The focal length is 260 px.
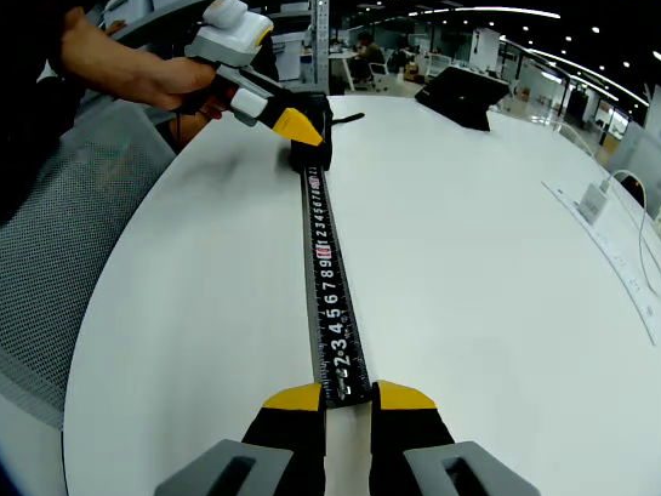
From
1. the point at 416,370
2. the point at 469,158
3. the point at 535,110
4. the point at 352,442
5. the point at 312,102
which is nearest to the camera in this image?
the point at 352,442

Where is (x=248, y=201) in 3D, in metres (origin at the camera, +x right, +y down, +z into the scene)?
(-0.083, -0.046, 0.246)

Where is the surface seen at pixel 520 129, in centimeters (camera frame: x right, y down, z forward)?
(51.9, -34.1, 51.1)

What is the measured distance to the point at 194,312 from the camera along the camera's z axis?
15.9cm

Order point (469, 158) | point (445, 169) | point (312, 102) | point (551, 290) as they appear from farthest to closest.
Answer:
1. point (469, 158)
2. point (445, 169)
3. point (312, 102)
4. point (551, 290)

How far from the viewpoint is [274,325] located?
0.153m

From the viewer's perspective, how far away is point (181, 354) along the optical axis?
0.136 m

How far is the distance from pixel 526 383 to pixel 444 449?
11.8 cm

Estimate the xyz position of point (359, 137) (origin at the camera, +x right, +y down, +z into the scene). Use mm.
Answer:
(41, -166, 358)

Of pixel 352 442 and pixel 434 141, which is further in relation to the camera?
pixel 434 141

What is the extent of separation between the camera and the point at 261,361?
0.446 feet

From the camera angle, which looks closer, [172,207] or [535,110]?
[172,207]

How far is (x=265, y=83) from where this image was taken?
10.08 inches

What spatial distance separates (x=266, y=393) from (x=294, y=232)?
129 millimetres

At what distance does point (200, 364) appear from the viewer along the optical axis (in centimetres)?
13.3

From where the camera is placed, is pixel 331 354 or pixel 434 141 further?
pixel 434 141

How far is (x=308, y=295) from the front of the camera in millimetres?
168

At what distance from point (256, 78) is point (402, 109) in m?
0.361

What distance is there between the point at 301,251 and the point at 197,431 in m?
0.147

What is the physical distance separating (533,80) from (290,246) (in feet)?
18.687

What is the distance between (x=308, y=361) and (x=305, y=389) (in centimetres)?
4.7

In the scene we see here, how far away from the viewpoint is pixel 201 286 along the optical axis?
0.174 metres

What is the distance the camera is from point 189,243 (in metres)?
0.208
